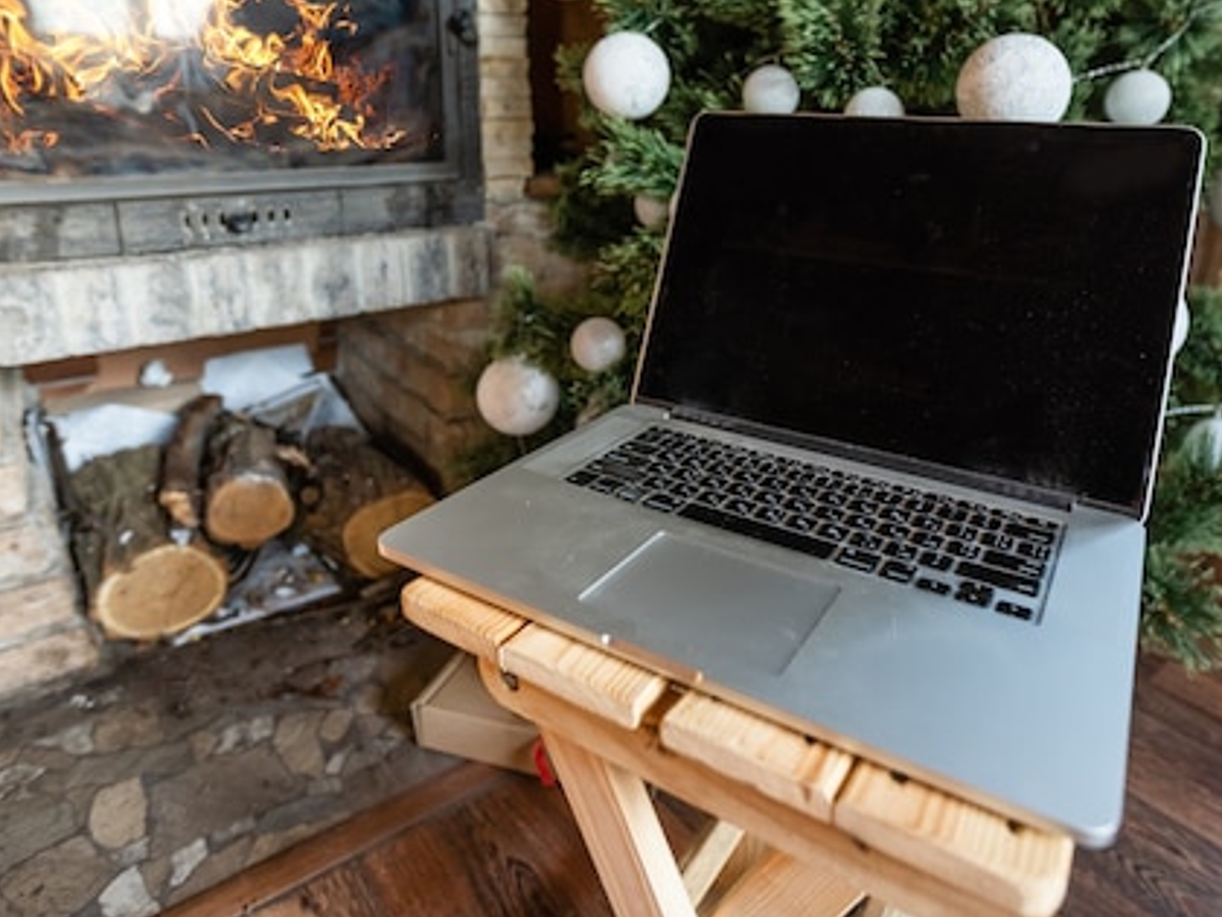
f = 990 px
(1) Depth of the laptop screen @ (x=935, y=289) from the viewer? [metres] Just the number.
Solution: 0.590
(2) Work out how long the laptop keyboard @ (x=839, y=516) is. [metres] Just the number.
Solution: 0.250
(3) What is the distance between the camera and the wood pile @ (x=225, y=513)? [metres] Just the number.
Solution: 1.008
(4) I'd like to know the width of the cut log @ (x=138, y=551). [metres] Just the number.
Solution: 0.114
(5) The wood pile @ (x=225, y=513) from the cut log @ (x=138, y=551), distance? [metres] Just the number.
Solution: 0.087
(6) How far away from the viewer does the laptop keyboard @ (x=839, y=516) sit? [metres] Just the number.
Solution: 0.526
